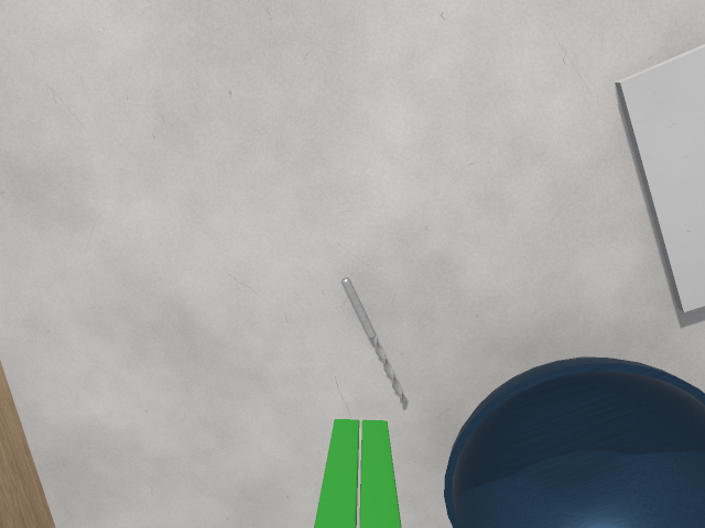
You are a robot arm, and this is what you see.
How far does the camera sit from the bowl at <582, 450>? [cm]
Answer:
22.1 cm
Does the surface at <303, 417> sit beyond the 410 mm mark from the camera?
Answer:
Nope
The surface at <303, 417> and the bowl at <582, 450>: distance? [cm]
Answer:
11.6 cm
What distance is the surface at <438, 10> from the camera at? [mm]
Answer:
173 mm
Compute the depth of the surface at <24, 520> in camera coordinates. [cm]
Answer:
120.9 cm
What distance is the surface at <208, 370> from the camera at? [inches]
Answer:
8.9 in
